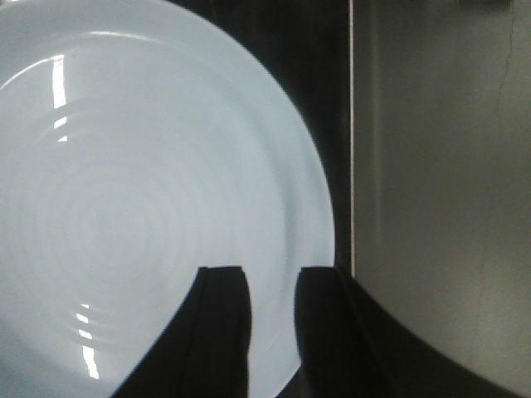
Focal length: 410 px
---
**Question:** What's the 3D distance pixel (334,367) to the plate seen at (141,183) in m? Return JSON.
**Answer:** {"answer_m": 0.125}

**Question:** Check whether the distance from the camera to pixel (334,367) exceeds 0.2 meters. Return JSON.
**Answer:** {"answer": false}

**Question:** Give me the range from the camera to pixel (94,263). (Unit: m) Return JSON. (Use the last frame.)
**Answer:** {"answer_m": 0.185}

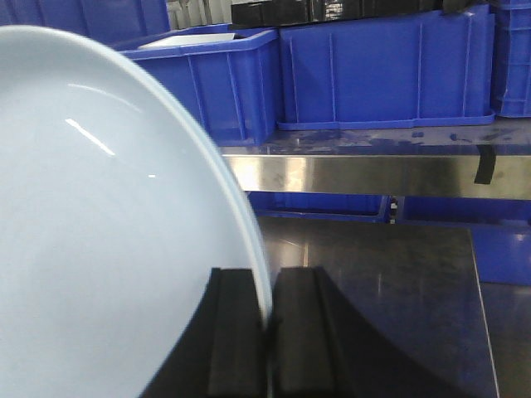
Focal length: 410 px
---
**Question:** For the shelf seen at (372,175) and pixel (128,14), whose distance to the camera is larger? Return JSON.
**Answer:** {"answer": "pixel (128,14)"}

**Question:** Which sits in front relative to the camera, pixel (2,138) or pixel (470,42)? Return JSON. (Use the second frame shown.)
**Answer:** {"answer": "pixel (2,138)"}

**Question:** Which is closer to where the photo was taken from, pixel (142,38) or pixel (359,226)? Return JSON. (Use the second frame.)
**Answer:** {"answer": "pixel (359,226)"}

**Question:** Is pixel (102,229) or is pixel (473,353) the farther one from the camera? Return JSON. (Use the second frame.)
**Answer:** {"answer": "pixel (473,353)"}

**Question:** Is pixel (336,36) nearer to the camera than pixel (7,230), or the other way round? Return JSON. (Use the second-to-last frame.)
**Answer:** {"answer": "pixel (336,36)"}

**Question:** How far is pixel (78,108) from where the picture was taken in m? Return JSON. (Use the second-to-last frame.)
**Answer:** {"answer_m": 0.176}

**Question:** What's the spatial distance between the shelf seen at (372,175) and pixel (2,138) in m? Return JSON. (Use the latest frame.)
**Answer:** {"answer_m": 0.464}

